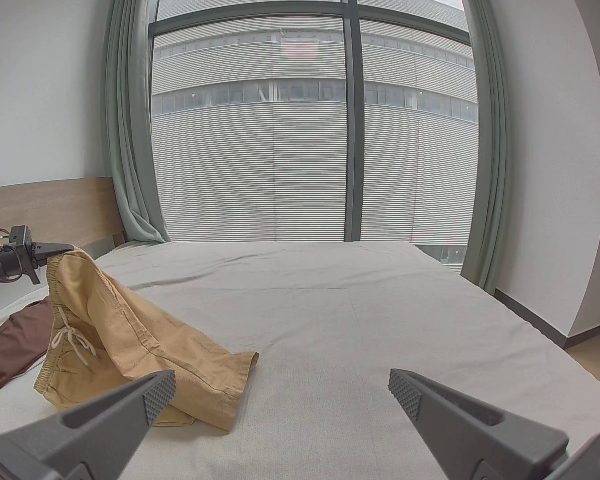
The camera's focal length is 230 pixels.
> How far is the surface at (x=368, y=150) from me, looking through this camera, in m?
1.40
> Q: distance between the surface at (x=134, y=84) and the surface at (x=272, y=180), in m?
1.14
> What depth would a depth sensor at the camera report for the surface at (x=195, y=186), in m?
1.43
> Find the distance between the surface at (x=195, y=186) and the surface at (x=95, y=215). Use m.
0.68
> Camera-to-surface at (x=134, y=84) range, in m?
1.10
